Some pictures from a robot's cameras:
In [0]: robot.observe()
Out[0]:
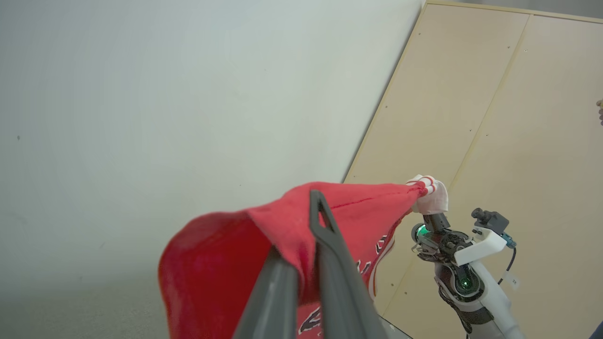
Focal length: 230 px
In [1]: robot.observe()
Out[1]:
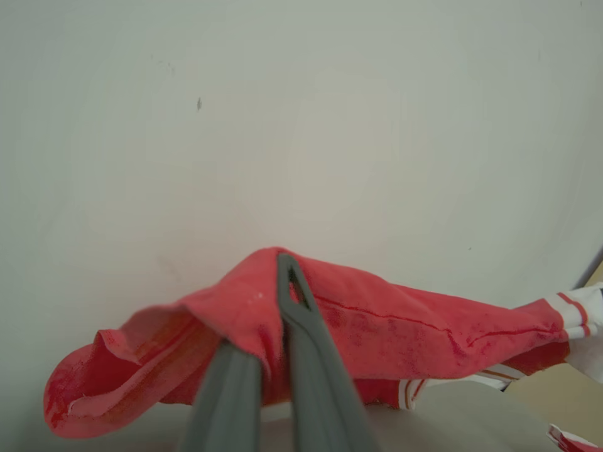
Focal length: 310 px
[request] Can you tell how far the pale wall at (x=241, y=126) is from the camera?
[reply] around 245 mm
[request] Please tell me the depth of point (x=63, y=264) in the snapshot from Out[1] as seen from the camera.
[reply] around 208 mm
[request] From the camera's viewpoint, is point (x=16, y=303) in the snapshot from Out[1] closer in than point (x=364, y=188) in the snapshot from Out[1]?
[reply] yep
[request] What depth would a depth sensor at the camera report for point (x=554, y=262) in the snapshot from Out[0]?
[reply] around 609 mm
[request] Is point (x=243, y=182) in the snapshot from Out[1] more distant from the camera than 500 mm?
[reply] nope
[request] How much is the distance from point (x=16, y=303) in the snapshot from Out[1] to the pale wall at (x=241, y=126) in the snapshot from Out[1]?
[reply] around 216 mm
